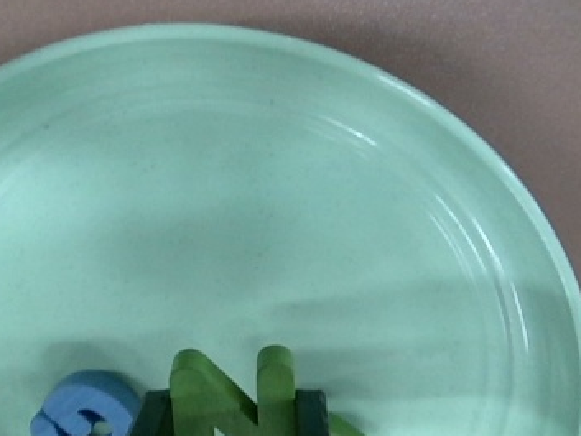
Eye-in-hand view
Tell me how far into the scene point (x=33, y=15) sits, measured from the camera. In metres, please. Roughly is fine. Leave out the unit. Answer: 0.16
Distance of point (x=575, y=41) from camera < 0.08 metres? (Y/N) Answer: N
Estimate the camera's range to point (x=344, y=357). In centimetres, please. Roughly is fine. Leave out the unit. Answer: 18
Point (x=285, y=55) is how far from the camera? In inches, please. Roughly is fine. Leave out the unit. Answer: 5
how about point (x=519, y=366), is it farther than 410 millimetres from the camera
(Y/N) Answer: N
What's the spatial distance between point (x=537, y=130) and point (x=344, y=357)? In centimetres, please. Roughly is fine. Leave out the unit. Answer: 8
